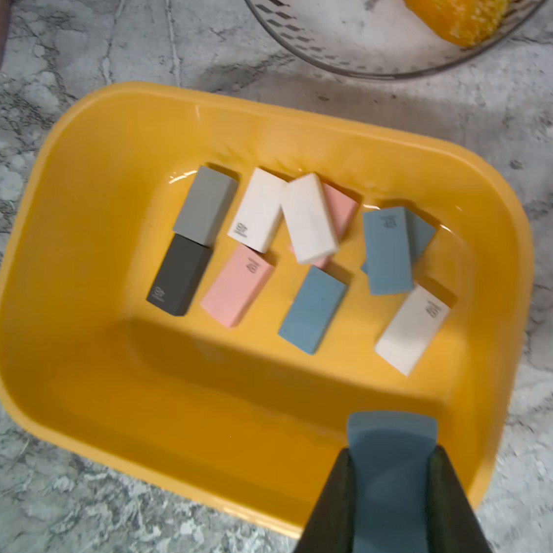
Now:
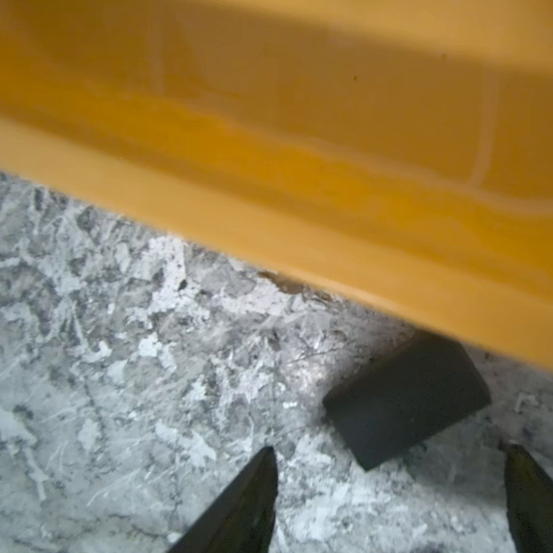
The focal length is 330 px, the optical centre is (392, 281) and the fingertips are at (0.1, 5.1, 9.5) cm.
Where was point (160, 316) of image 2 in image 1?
[197, 508]
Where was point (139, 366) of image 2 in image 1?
[179, 541]
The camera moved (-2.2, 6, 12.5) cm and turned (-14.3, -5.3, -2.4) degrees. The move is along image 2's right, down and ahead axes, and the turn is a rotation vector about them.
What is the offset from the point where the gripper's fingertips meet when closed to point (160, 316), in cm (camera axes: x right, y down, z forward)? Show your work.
In image 1: (197, 508)
Lens distortion: small
Corrected for the turn = (197, 508) rotated by (14.3, 5.3, 2.4) degrees = (250, 389)
Disparity in x = 250 - 160 = 90 px
Pixels from centre = 250 - 392 = -142 px
Depth = (focal length * move right - pixels from centre * move ahead) / disparity = (330 * (-2.2) - (-142) * 12.5) / 90 = (-726 - (-1775)) / 90 = 1049 / 90 = 11.7 cm
Right of the camera = (x - centre x) * depth / focal length = (160 - 392) * 11.7 / 330 = -8.2 cm
Down from the camera = (y - centre y) * depth / focal length = (316 - 281) * 11.7 / 330 = 1.2 cm
Offset = (right, down, depth) - fingertips = (-8.2, 1.2, 11.7) - (0.1, 5.1, 9.5) = (-8.3, -3.9, 2.2) cm
Would the fingertips close on that exact spot? no
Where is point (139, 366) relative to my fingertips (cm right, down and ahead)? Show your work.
In image 1: (179, 541)
Lens distortion: small
Corrected for the turn = (179, 541) rotated by (14.3, 5.3, 2.4) degrees = (238, 412)
Disparity in x = 238 - 139 = 99 px
Pixels from centre = 238 - 392 = -154 px
Depth = (focal length * move right - pixels from centre * move ahead) / disparity = (330 * (-2.2) - (-154) * 12.5) / 99 = (-726 - (-1925)) / 99 = 1199 / 99 = 12.1 cm
Right of the camera ~ -9.3 cm
Down from the camera ~ 2.9 cm
Offset = (right, down, depth) - fingertips = (-9.3, 2.9, 12.1) - (0.1, 5.1, 9.5) = (-9.4, -2.2, 2.6) cm
Would the fingertips close on that exact spot? no
